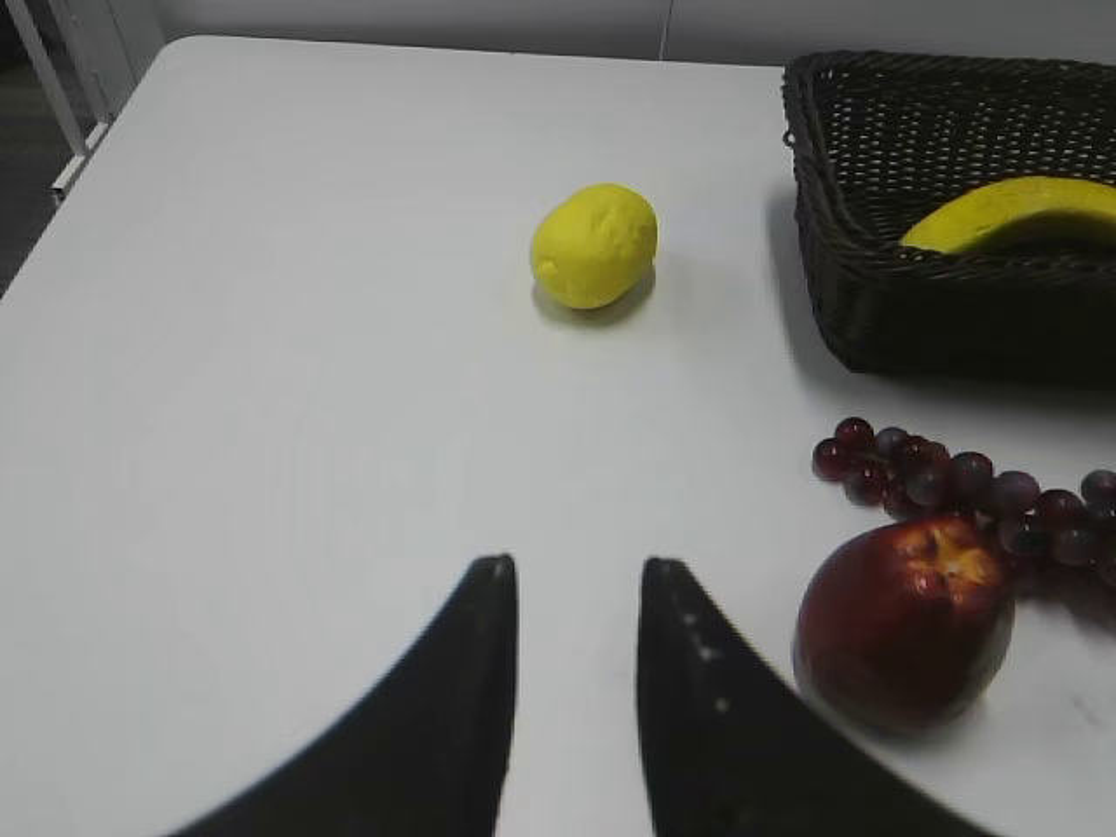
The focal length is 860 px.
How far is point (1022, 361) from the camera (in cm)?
42.7
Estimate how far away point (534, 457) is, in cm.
40.7
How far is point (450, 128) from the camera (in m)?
0.589
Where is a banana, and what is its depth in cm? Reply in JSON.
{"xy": [1017, 210], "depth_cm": 45.0}
